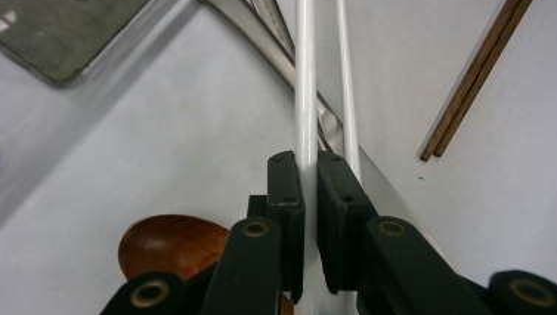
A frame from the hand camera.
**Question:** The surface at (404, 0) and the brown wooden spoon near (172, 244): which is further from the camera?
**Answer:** The surface at (404, 0) sits farther back.

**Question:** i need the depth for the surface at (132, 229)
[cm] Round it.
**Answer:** Approximately 13 cm.

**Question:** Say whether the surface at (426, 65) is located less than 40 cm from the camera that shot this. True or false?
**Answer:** True.

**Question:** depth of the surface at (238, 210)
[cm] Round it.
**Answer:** It's roughly 15 cm from the lens.

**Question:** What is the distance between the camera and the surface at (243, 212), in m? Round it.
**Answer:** 0.15 m from the camera.

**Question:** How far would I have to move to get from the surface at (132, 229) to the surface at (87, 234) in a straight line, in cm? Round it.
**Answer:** 3 cm or so.

